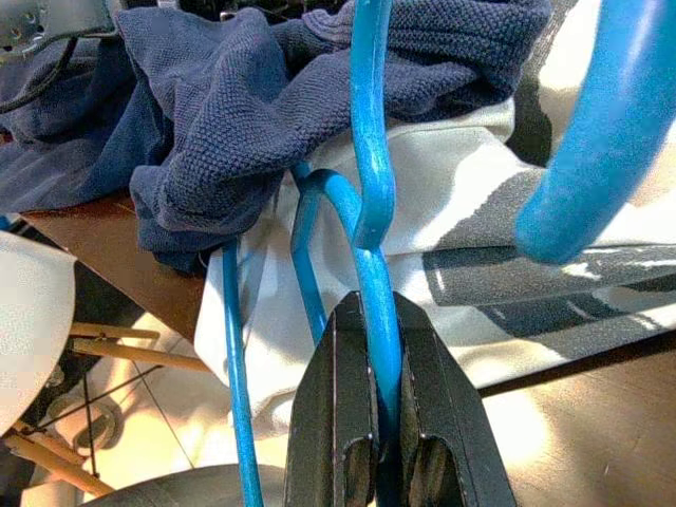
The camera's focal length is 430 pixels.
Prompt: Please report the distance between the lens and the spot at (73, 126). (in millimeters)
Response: 348 mm

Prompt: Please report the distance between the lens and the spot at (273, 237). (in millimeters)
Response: 176 mm

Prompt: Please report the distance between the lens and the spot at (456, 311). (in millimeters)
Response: 142 mm

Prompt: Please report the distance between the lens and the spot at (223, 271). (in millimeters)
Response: 181 mm

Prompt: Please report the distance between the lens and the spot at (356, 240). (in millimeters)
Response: 84 mm

